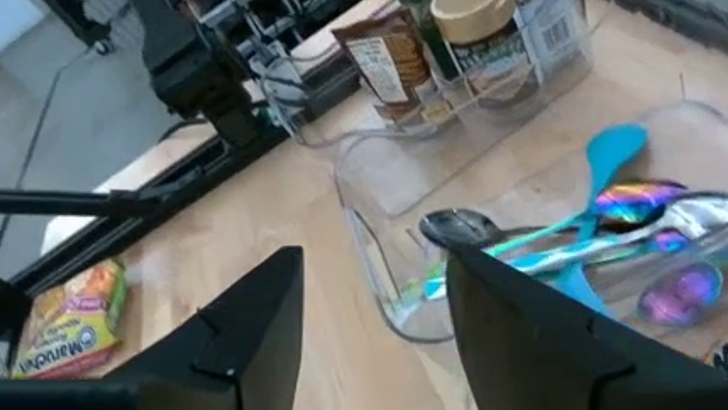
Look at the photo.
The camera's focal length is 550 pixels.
Q: Point [41, 277] and point [410, 56]: which is further from the camera?
A: Point [41, 277] is further.
Q: Tell me the distance from the camera to point [200, 341]. Report lengths in cm.
A: About 6.5 centimeters.
Q: Please report the distance between the lens and point [297, 319]. Report lengths in cm.
A: About 9.4 centimeters.
Q: Depth-wise, point [722, 353] or point [402, 53]: which comes first?
A: Point [722, 353], I think.
Q: please estimate depth for point [341, 146]
Report lengths in cm.
A: Somewhere near 55.5 centimeters.
Q: Measure the straight-line distance from point [341, 146] to point [722, 353]. Report lengths in cm.
A: 37.3 centimeters
